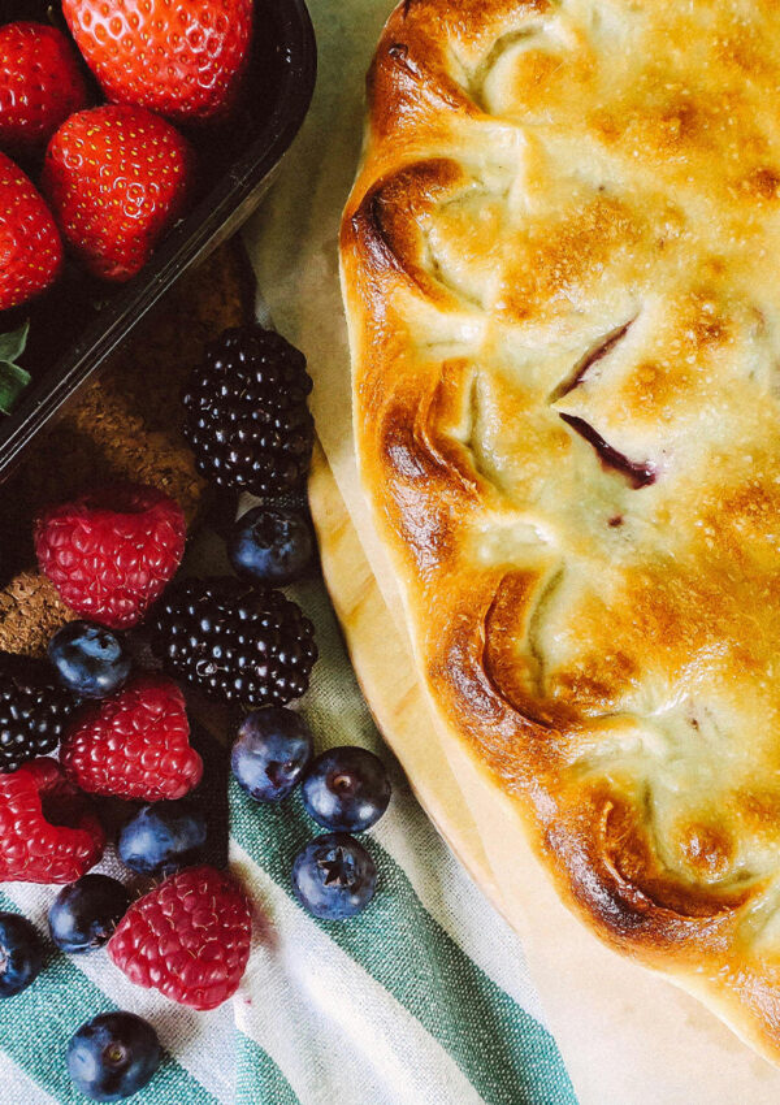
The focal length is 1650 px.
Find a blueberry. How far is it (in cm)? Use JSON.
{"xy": [113, 1056], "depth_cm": 29.9}
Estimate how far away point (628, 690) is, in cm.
25.3
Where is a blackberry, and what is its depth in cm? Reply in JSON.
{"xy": [251, 412], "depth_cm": 28.4}
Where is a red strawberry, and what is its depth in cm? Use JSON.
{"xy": [116, 186], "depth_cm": 27.4}
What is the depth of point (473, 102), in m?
0.268
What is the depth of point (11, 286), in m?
0.273
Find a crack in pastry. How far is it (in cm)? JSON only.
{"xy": [612, 454], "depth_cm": 26.1}
